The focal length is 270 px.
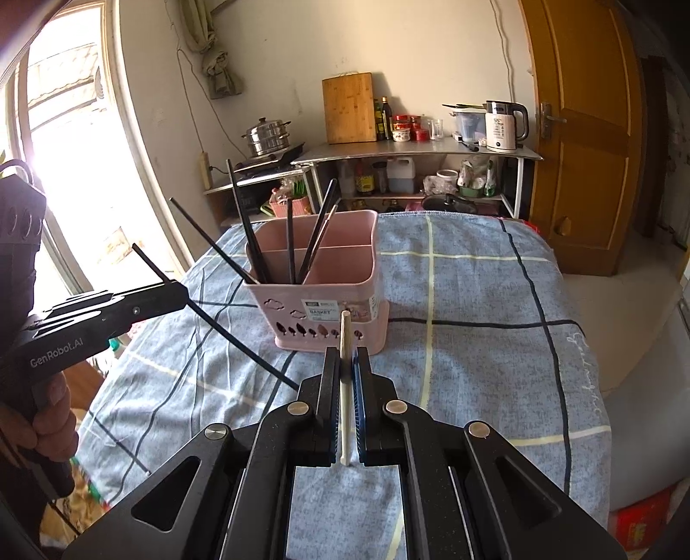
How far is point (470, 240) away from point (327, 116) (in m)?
1.358

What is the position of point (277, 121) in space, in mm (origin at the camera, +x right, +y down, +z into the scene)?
(-371, -955, 1256)

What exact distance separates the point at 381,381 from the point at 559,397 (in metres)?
0.255

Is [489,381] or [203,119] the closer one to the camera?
[489,381]

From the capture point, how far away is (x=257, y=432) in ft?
0.219

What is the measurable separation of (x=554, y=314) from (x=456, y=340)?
0.156 m

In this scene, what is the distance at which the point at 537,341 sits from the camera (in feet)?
0.849

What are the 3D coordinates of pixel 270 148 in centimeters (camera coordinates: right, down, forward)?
(-41.0, -79.6, 130.8)

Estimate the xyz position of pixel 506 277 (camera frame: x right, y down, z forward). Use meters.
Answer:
(0.257, -0.019, 0.360)

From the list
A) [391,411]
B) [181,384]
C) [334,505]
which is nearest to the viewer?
[391,411]

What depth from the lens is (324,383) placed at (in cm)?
9.2

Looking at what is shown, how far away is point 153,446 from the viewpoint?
0.235 meters

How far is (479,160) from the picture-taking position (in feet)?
3.786

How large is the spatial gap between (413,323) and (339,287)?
0.434 feet

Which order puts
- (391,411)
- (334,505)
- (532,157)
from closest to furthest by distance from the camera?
(391,411)
(334,505)
(532,157)

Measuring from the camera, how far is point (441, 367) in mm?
269

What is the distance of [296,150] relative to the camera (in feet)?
4.544

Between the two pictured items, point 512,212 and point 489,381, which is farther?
point 512,212

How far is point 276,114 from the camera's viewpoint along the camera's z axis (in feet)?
4.754

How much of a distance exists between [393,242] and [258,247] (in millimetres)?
273

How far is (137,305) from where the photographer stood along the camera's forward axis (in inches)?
4.77

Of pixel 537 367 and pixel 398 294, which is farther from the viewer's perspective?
pixel 398 294

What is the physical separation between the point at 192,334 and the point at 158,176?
1.237 m
